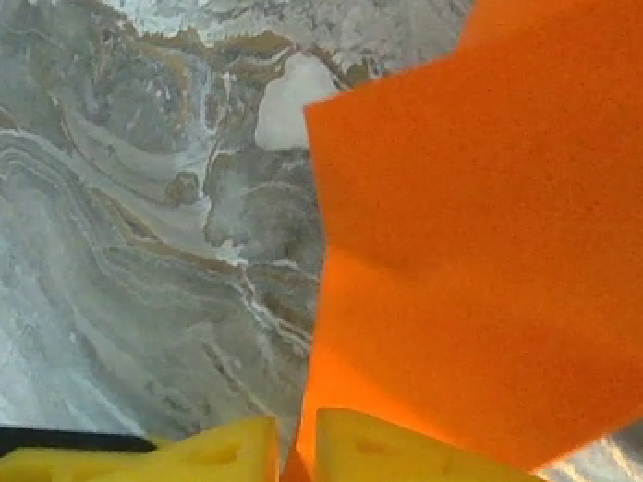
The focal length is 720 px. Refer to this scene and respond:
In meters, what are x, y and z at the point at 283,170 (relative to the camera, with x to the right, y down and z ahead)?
(-0.007, -0.012, 0.125)

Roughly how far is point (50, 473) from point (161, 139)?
0.064 meters

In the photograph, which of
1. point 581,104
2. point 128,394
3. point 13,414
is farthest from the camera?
point 13,414

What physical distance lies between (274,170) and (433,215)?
0.033 meters

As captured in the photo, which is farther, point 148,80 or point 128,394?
point 128,394

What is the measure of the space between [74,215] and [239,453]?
9.9cm

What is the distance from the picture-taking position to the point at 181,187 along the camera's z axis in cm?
14.1

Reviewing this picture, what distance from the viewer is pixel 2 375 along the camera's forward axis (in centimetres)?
19.7

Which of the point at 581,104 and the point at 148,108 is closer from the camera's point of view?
the point at 581,104

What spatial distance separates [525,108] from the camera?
9.5 cm

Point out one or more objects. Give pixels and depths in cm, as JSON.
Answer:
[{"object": "paper", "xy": [621, 137], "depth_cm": 8.9}]

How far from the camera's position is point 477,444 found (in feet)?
0.358

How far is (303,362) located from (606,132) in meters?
0.067

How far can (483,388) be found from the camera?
0.354 feet

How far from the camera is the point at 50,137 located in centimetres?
16.3

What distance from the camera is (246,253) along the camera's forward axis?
5.30 inches

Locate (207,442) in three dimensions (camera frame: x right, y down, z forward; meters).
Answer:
(-0.013, 0.023, 0.084)

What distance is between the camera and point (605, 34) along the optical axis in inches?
3.46
